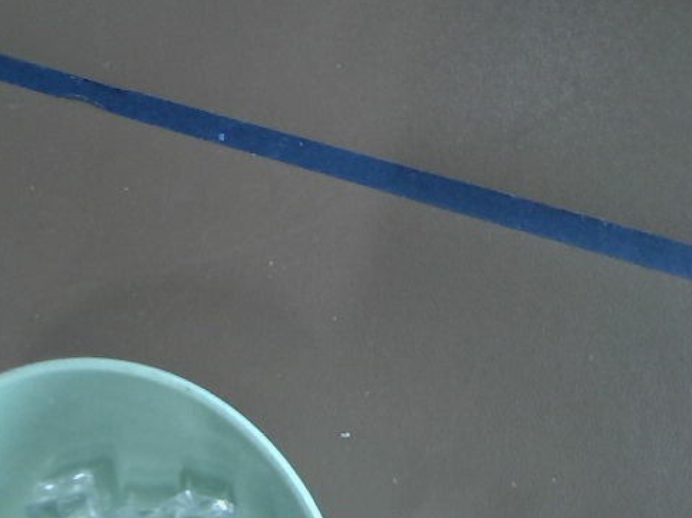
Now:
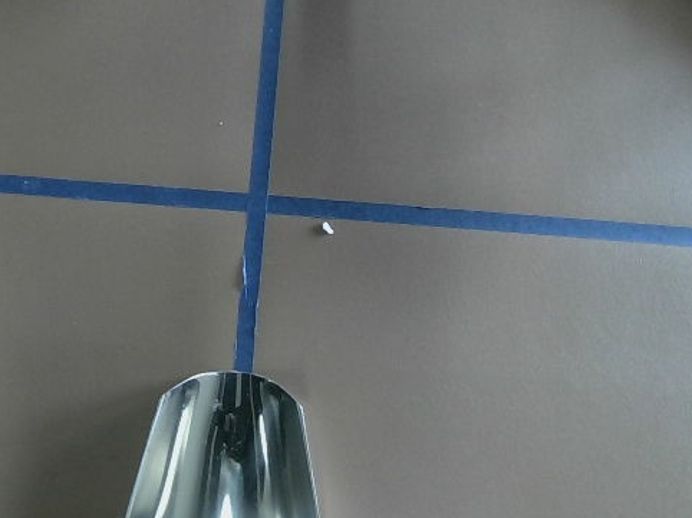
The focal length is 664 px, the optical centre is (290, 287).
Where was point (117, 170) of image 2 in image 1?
out of view
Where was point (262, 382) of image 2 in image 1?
out of view
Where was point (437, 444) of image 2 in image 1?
out of view
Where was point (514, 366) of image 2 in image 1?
out of view
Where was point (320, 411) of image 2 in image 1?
out of view
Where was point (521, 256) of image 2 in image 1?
out of view
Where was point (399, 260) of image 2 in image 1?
out of view
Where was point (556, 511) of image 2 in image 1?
out of view
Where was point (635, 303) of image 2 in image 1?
out of view
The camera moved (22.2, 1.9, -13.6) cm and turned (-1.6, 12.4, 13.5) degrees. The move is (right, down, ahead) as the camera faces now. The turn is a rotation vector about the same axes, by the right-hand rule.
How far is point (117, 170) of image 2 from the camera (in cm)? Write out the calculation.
Match in image 1: out of view, so can't triangulate
Estimated depth ≈ 35.2 cm
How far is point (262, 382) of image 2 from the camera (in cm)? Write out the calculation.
Match in image 1: out of view, so can't triangulate
Estimated depth ≈ 34.1 cm
